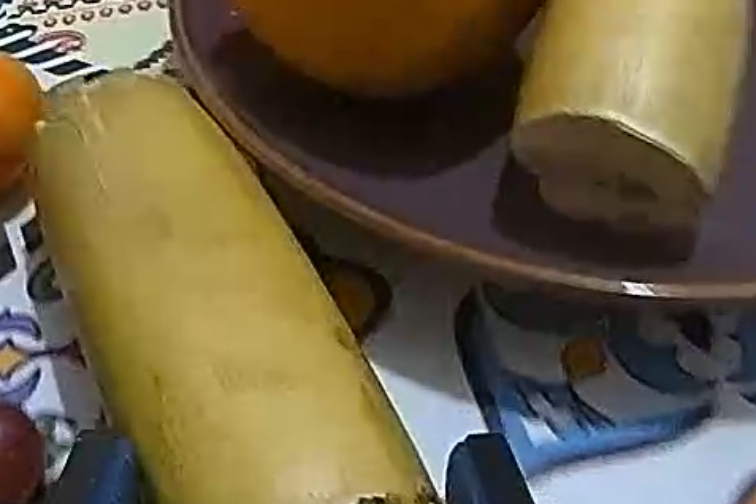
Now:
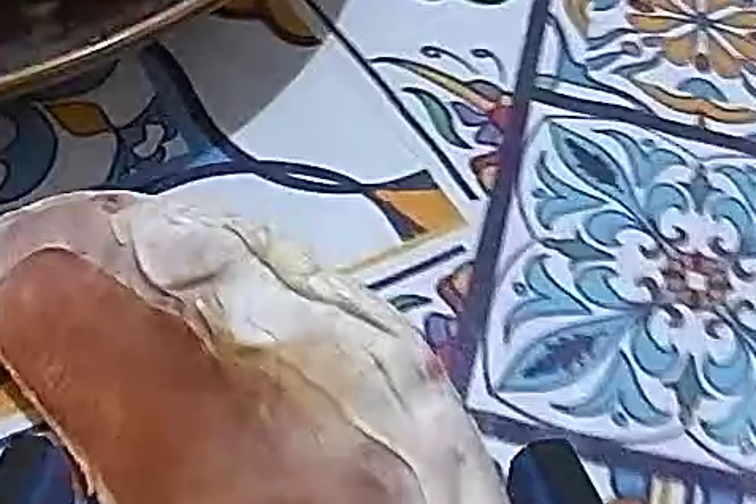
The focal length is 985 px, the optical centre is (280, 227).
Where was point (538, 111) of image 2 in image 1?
out of view
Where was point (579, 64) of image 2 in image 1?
out of view
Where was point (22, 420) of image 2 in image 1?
out of view
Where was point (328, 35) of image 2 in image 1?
out of view
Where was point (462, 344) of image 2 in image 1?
out of view
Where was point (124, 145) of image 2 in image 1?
out of view
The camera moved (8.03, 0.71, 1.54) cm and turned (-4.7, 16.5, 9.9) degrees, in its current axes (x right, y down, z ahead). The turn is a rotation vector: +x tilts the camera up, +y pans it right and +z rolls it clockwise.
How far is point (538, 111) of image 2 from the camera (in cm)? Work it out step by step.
Match in image 1: out of view, so can't triangulate
Depth by eye ≈ 17.6 cm
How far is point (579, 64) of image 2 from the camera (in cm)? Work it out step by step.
Match in image 1: out of view, so can't triangulate
Depth by eye ≈ 18.4 cm
